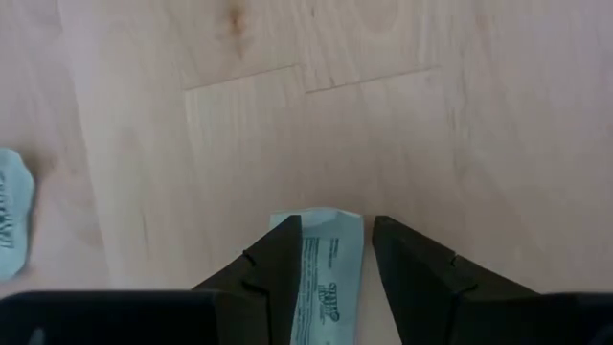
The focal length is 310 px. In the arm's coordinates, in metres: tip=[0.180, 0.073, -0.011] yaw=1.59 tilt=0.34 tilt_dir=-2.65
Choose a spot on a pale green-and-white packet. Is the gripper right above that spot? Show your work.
Pale green-and-white packet: at (324, 278)
Going straight down, the gripper lands at: (337, 228)
Offset right in the picture ≈ -0.005 m
Offset up in the picture ≈ -0.019 m
Picture right, in the arm's axes = (cos(yaw), sin(yaw)) = (cos(1.59), sin(1.59)) = (-0.019, 1.000)
Picture up, in the arm's axes = (-sin(yaw), cos(yaw)) = (-1.000, -0.019)
Move = offset right × picture right + offset up × picture up = -0.005 × (-0.019, 1.000) + (-0.019) × (-1.000, -0.019) = (0.019, -0.005) m
Target = tip + move = (0.180, 0.073) + (0.019, -0.005) = (0.199, 0.068) m
Length of the move = √(0.019² + (-0.005)²) = 0.01965 m
Lined up (within 0.02 m)? 0.01965 < 0.02, so yes
